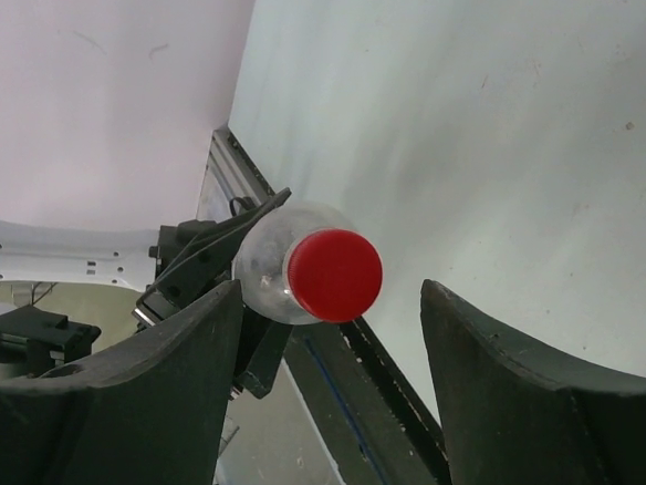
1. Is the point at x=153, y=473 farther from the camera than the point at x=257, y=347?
no
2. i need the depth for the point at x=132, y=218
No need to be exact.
approx. 84 centimetres
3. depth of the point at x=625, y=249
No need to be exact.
approx. 23 centimetres
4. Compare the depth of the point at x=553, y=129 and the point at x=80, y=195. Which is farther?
the point at x=80, y=195
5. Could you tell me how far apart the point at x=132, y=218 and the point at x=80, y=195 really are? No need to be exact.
approx. 10 centimetres
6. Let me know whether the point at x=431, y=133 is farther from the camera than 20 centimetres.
yes
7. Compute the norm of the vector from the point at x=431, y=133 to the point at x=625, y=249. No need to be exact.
approx. 17 centimetres
